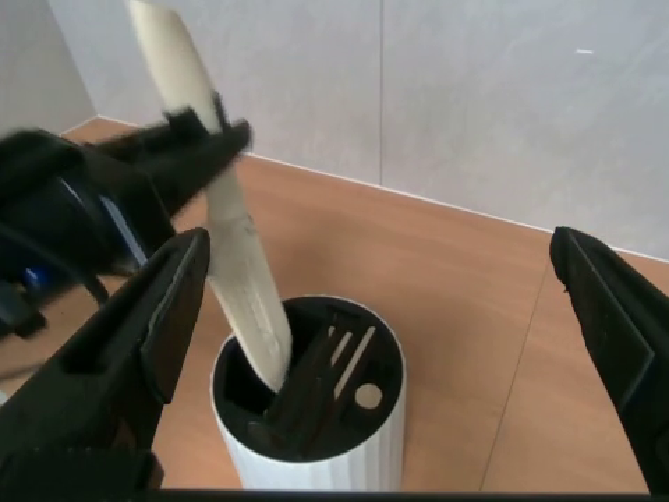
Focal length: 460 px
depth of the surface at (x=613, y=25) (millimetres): 525
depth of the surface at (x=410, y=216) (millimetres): 815
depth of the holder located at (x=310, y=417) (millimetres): 323
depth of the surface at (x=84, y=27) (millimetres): 998
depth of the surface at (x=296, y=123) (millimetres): 863
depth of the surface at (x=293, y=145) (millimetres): 903
